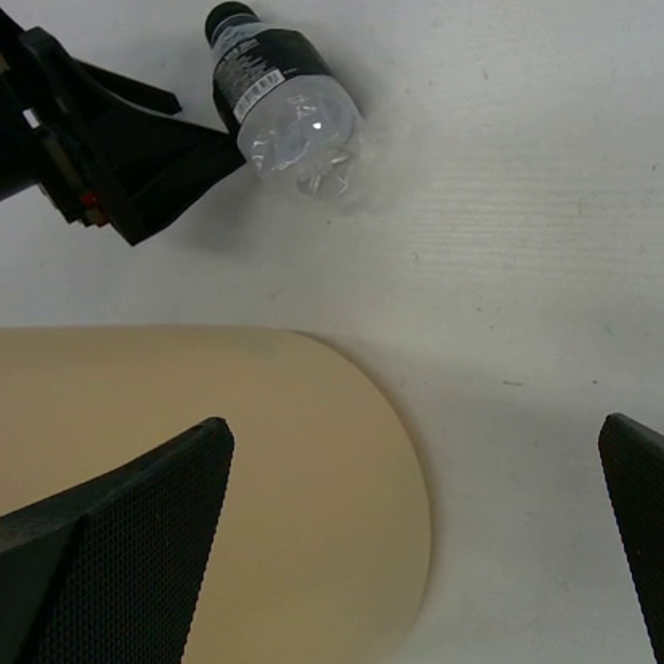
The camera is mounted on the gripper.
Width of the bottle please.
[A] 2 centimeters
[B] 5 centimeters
[B]

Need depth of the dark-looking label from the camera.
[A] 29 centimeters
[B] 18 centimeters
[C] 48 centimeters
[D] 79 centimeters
[A]

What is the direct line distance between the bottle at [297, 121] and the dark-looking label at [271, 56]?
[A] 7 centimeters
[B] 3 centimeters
[B]

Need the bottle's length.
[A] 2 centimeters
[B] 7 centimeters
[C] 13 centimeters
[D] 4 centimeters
[C]

